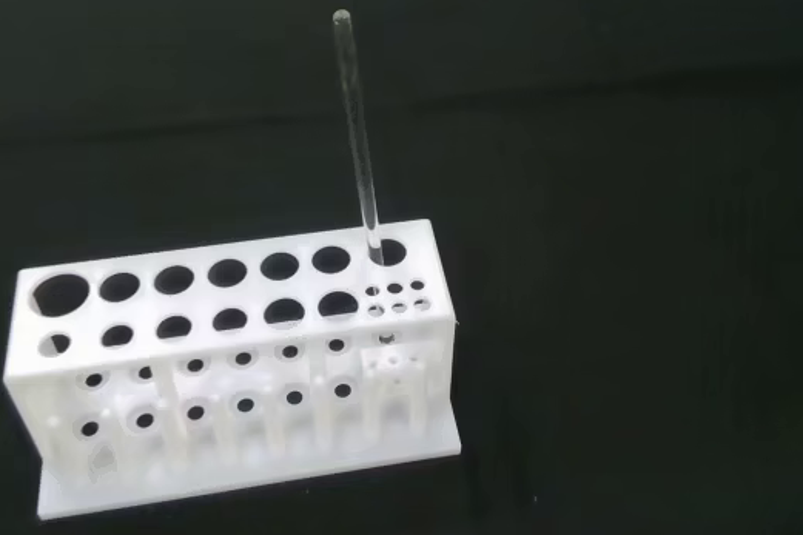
If the rack @ (230,373) were knocked straight sideways toward the closer of the photo's left and right edges, which edge would it head for, left or right? -> Left.
Starting from the centre of the picture, which direction leads away from the rack @ (230,373), right or left? -> Right.
